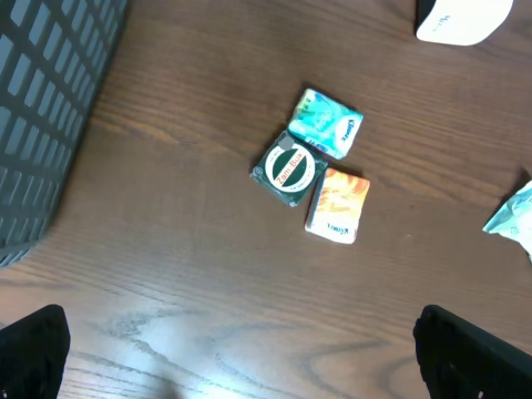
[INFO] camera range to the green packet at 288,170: 40.0 centimeters
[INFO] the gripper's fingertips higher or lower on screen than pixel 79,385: higher
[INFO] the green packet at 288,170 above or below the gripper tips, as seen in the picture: above
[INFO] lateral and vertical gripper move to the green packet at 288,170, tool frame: 5.5 centimeters to the right; 7.4 centimeters down
